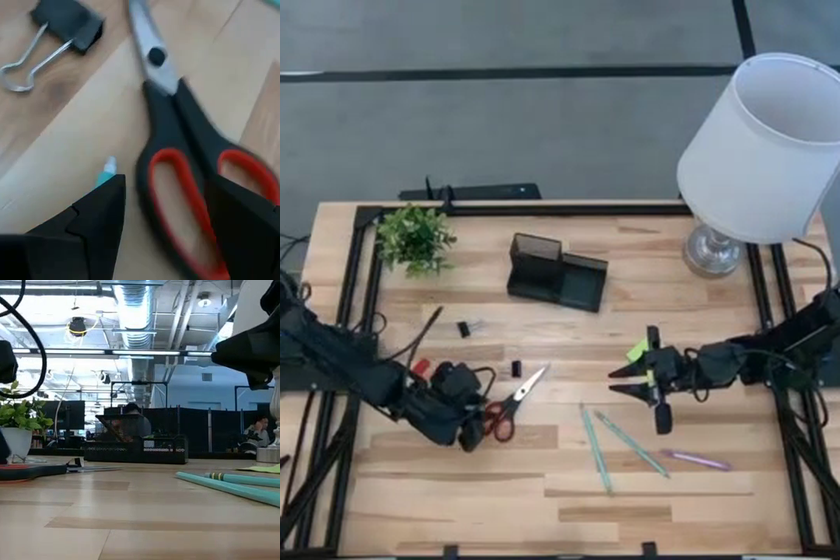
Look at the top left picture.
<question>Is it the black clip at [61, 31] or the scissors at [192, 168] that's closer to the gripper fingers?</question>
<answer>the scissors</answer>
